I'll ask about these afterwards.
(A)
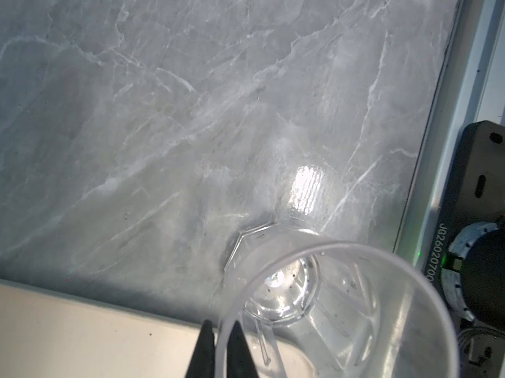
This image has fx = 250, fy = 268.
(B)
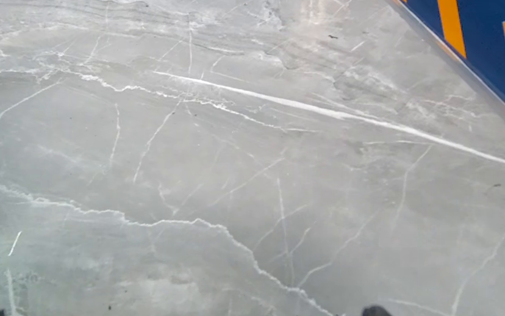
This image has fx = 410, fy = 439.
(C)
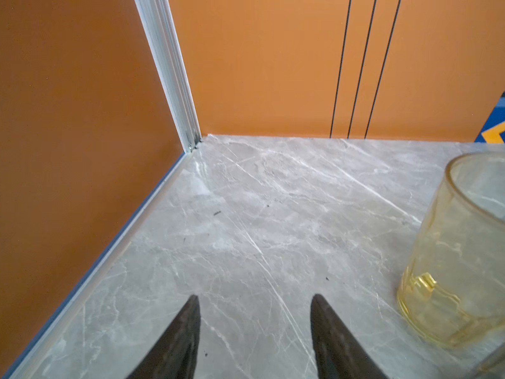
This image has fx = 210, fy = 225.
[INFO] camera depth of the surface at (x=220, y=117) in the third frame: 20.2 in
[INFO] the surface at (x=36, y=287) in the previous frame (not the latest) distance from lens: 7.1 in
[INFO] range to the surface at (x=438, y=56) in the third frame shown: 13.9 in
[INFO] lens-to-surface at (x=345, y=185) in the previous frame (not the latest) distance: 9.0 in
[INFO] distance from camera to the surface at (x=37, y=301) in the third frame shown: 10.3 in
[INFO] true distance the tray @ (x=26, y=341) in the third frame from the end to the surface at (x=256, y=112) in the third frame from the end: 8.0 in
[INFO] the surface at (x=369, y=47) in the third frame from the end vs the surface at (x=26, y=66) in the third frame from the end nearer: the surface at (x=26, y=66) in the third frame from the end
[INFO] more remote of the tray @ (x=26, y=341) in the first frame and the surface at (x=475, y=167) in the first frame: the surface at (x=475, y=167) in the first frame
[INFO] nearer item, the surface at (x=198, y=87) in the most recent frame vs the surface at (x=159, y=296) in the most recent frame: the surface at (x=159, y=296) in the most recent frame
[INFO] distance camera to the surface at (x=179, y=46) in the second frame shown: 11.1 in
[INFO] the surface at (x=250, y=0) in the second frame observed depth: 12.6 in
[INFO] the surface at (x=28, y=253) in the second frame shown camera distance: 7.4 in
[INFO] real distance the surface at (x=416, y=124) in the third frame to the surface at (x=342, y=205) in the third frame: 10.7 in
